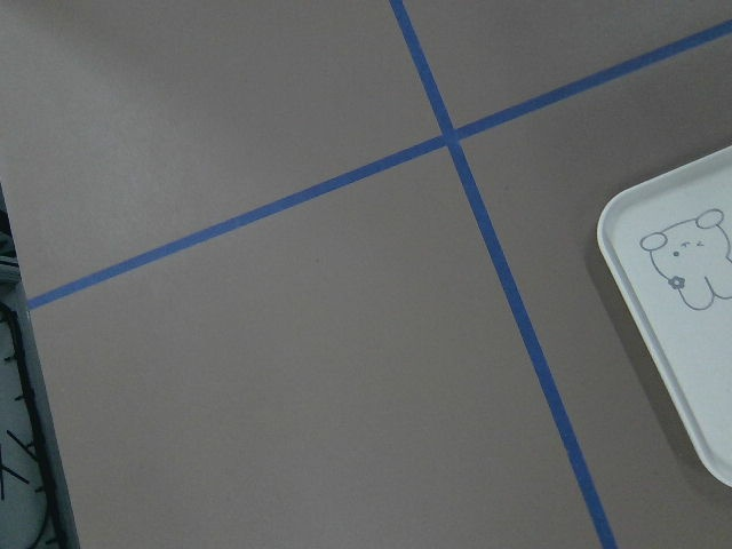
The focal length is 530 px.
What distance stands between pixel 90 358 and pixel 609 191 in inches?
17.13

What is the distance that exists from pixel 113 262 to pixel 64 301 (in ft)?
0.169

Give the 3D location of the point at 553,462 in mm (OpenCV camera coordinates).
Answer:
(136, 135, 387)

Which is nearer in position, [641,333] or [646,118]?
[641,333]

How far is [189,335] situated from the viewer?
428mm

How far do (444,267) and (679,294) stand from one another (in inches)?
6.93

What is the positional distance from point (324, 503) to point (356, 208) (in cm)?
22.9

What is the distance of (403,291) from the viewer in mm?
419

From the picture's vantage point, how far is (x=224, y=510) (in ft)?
1.323

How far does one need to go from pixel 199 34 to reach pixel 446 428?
396 millimetres

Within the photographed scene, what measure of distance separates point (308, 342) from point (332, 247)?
0.257 feet

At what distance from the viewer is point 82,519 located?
411mm

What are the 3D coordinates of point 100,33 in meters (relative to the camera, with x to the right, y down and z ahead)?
(-0.242, -0.221, 0.481)

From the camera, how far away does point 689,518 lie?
1.226 feet

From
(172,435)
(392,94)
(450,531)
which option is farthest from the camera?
(392,94)

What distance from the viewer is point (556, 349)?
39.9 cm

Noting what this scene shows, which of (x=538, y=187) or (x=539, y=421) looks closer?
(x=539, y=421)

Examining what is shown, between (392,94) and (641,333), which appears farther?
(392,94)

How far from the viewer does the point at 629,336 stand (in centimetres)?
39.7

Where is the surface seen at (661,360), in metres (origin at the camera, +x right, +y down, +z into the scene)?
(0.217, 0.061, 0.391)

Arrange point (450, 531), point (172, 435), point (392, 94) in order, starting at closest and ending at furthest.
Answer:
point (450, 531) → point (172, 435) → point (392, 94)

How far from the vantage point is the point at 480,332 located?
0.408 meters

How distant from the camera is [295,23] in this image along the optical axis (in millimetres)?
465
